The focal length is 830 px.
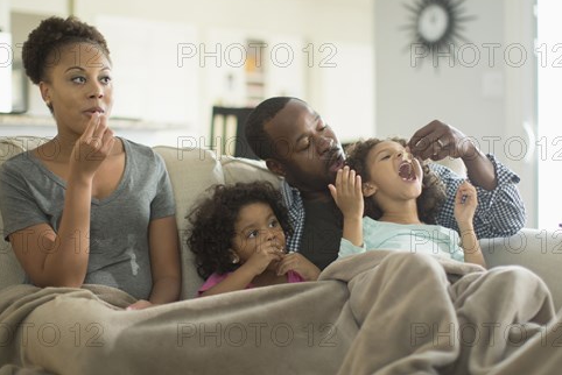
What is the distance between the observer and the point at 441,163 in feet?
8.20

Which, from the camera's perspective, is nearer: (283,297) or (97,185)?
(283,297)

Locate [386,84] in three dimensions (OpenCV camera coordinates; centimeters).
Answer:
(68, -66, 528)

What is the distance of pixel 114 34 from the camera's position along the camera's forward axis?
7899 mm

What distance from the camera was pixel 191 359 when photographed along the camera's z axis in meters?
1.49

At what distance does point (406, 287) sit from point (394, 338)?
0.11 metres

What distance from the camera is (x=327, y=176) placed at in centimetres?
218

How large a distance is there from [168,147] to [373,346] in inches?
42.4

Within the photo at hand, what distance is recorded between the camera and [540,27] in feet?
15.2

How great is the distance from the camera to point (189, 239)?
2.10 metres

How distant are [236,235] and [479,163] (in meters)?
0.67

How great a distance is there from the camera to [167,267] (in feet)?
6.75

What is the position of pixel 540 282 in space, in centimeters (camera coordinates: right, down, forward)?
(49, 18, 156)

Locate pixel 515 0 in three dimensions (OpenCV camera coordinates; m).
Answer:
(1.32, -1.05, 4.61)

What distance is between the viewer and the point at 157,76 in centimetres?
826

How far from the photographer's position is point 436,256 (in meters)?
1.72

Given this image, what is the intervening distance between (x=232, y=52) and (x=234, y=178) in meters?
6.98

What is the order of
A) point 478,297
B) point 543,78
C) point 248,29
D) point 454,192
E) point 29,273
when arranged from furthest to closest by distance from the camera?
point 248,29 → point 543,78 → point 454,192 → point 29,273 → point 478,297

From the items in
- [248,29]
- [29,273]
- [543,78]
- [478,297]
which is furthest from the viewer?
[248,29]

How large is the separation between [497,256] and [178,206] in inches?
33.1

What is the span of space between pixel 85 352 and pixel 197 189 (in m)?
0.83

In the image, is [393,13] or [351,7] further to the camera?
[351,7]
